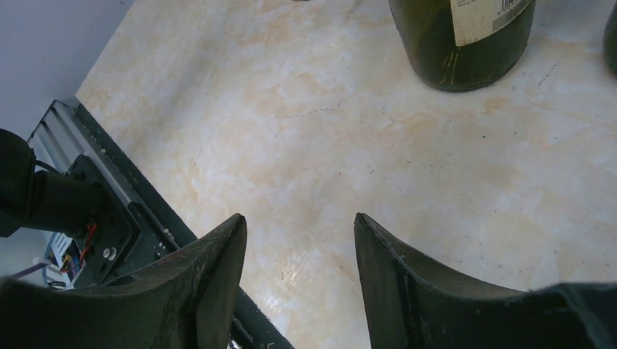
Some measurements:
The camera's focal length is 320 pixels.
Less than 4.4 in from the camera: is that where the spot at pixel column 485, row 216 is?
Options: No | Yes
No
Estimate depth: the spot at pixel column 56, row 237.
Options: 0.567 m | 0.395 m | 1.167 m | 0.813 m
0.395 m
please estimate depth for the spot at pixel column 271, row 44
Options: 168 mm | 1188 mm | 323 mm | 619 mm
323 mm
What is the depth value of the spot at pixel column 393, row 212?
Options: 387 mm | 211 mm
211 mm
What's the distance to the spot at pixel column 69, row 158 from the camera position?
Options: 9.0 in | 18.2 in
18.2 in
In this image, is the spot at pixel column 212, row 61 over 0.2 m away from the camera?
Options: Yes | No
Yes
